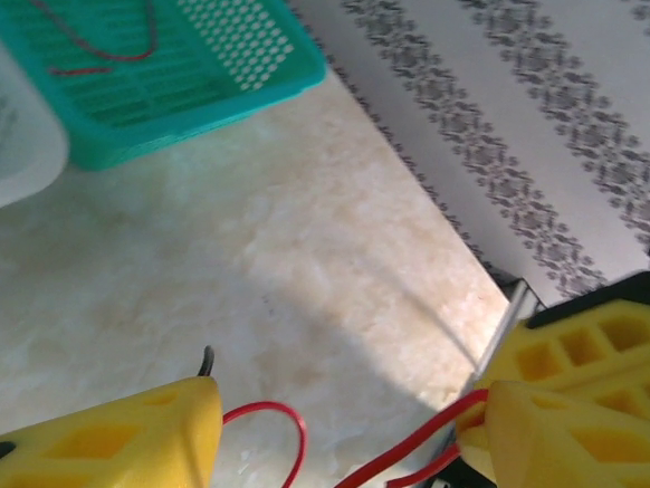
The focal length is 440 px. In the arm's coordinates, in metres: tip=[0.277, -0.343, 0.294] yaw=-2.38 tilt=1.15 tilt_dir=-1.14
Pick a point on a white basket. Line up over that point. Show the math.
White basket: at (34, 137)
Where the gripper would land: (97, 485)
Gap right in the image ≈ -0.102 m
Gap up in the image ≈ 0.164 m
Image right, in the arm's axes = (cos(yaw), sin(yaw)) = (cos(-2.38), sin(-2.38)) = (-0.724, -0.690)
Image up, in the arm's axes = (-sin(yaw), cos(yaw)) = (0.690, -0.724)
Move = gap right × image right + gap up × image up = -0.102 × (-0.724, -0.690) + 0.164 × (0.690, -0.724) = (0.187, -0.048) m
New position = tip + move = (0.277, -0.343) + (0.187, -0.048) = (0.464, -0.391) m
Distance to move = √(0.187² + (-0.048)²) = 0.193 m
Already lined up (within 0.02 m)? 0.193 ≥ 0.02, so no
